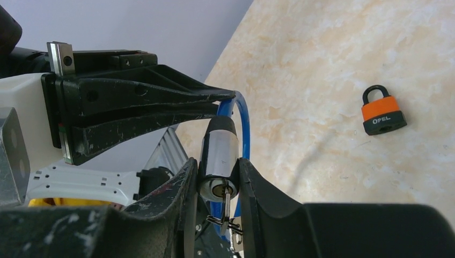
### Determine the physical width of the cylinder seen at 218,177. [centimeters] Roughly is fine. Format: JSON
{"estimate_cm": 2}

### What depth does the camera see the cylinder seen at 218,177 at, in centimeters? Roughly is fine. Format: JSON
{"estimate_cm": 12}

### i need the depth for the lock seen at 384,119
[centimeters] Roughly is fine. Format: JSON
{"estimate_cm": 30}

